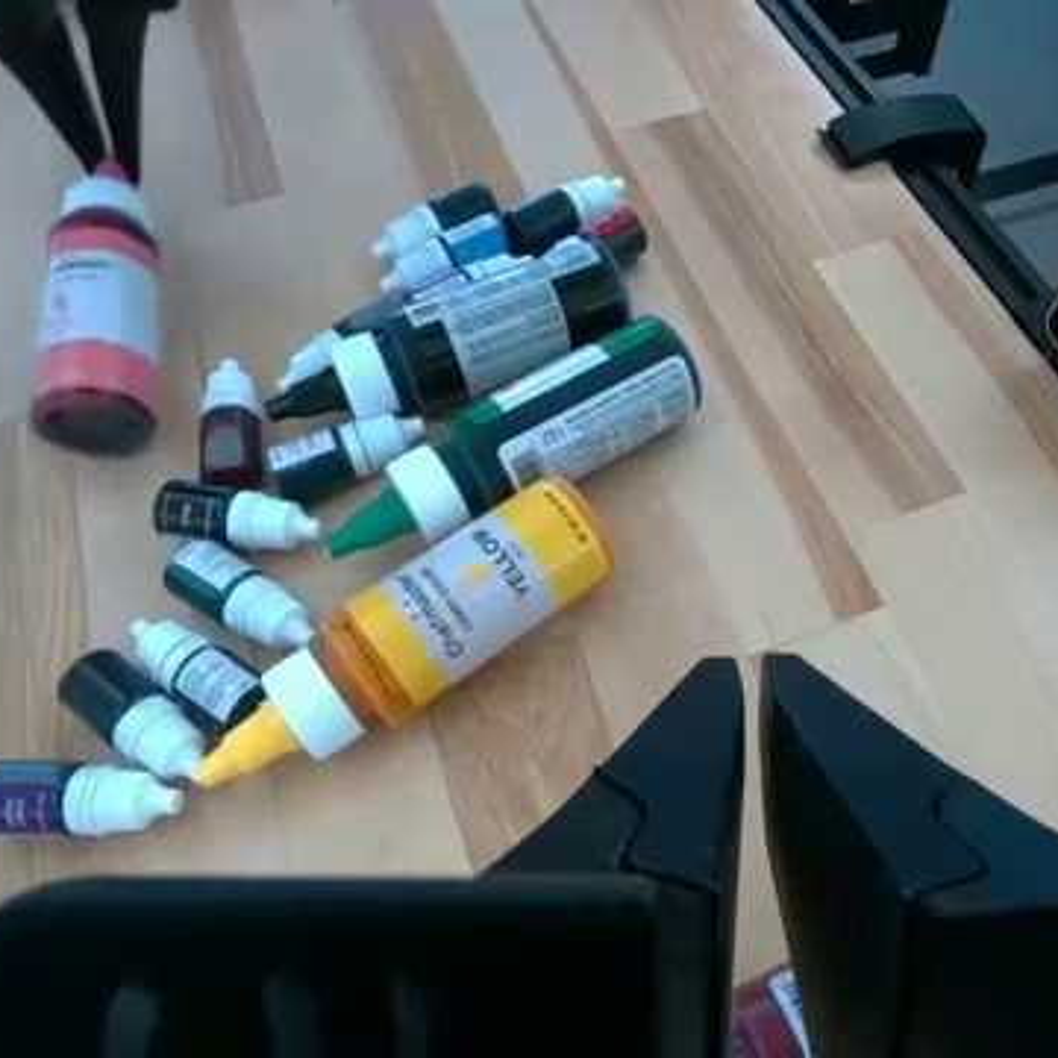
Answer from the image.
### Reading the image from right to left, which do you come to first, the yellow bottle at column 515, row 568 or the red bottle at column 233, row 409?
the yellow bottle

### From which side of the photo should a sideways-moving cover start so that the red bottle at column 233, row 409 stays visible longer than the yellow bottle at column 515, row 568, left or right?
right

